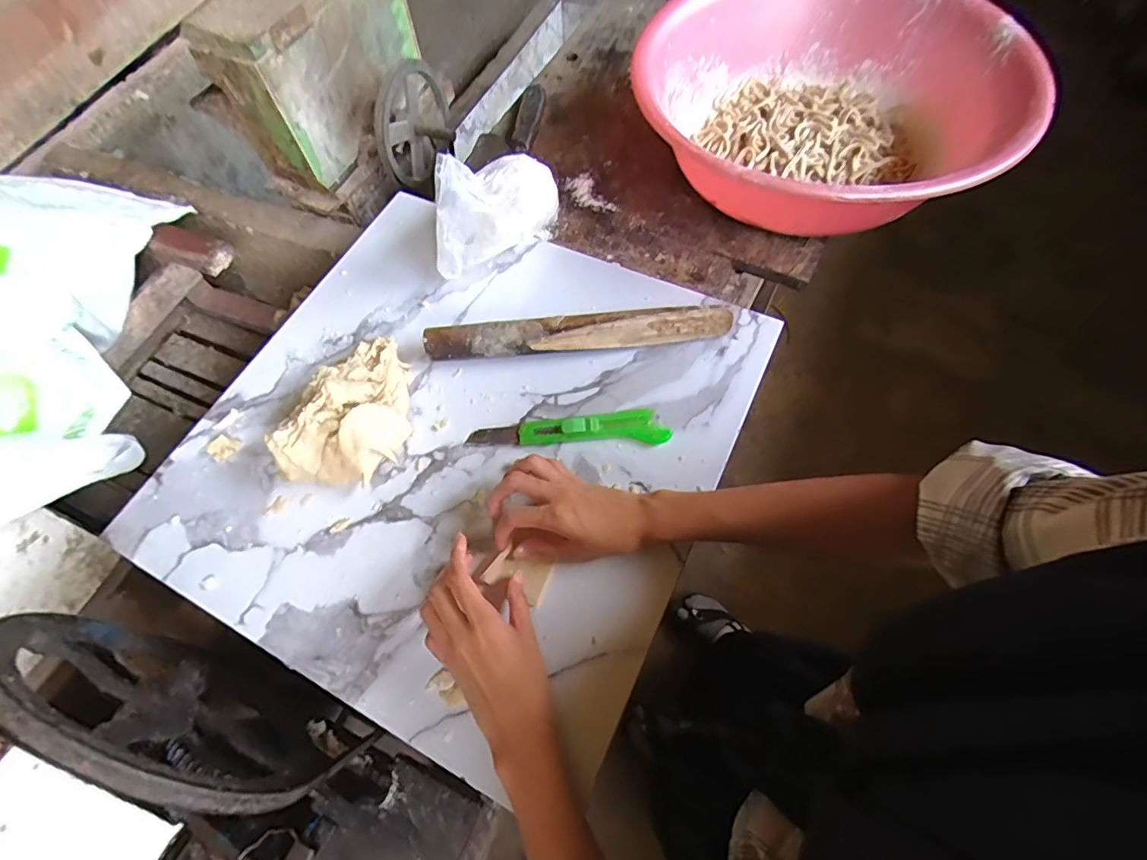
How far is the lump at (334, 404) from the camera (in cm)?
49.2
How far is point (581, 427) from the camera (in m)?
0.487
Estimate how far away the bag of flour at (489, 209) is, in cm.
56.3
